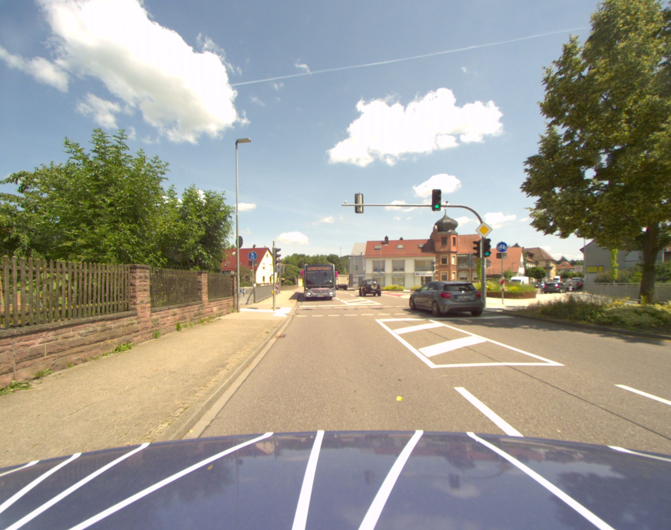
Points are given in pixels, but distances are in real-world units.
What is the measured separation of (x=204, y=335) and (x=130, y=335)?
7.84 ft

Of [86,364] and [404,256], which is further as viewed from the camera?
[404,256]

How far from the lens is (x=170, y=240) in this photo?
382 inches

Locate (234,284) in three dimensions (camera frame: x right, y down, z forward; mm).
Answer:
(-4898, 982, 13776)

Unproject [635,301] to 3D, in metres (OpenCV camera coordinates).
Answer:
(9.80, 1.25, 10.01)

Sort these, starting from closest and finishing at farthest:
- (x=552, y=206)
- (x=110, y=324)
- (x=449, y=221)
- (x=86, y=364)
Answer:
1. (x=86, y=364)
2. (x=110, y=324)
3. (x=552, y=206)
4. (x=449, y=221)

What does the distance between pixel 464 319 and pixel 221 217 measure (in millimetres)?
10269

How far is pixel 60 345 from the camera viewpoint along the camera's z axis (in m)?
4.40

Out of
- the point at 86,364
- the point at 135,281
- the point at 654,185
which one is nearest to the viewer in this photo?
the point at 86,364

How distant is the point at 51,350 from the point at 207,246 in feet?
24.9

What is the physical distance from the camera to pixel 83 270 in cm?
578

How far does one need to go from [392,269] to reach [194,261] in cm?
4512

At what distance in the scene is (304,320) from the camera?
12450 millimetres

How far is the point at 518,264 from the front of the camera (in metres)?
68.2

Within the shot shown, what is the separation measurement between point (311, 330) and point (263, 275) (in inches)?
2076

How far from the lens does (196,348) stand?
673 centimetres

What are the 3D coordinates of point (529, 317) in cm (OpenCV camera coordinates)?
(737, 203, 1139)

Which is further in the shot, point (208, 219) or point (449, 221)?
point (449, 221)

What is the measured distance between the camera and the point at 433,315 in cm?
1309

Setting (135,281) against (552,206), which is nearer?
(135,281)

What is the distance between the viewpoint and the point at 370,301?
21712 millimetres

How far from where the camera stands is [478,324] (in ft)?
34.3

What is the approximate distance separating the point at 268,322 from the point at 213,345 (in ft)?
13.3
